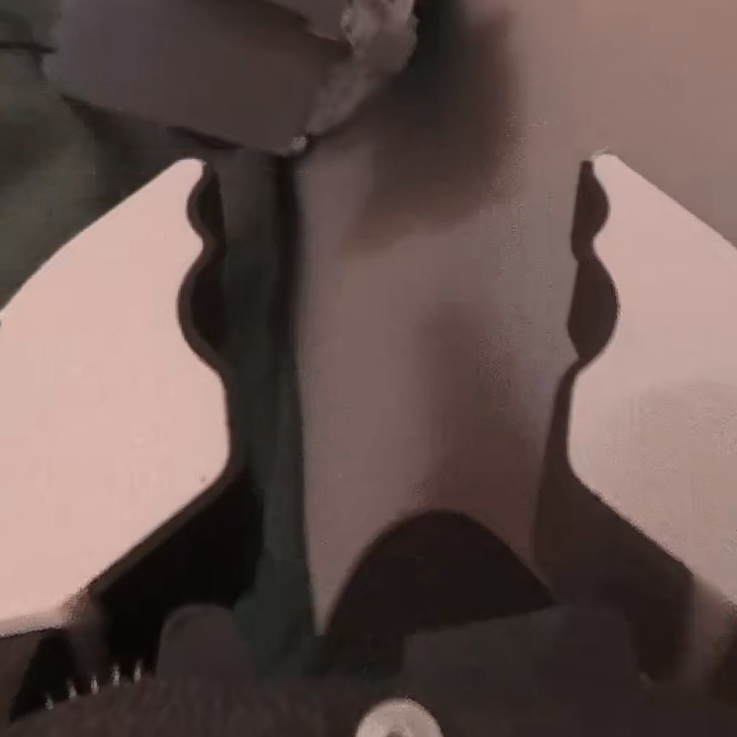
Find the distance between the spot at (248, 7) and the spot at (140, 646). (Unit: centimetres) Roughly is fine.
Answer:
13 cm.
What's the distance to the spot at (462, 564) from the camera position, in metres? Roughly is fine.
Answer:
0.22 m.
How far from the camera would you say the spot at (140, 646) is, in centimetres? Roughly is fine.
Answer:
7 cm.
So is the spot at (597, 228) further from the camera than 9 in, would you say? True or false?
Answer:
False.
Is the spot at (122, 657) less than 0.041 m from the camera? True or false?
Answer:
False.
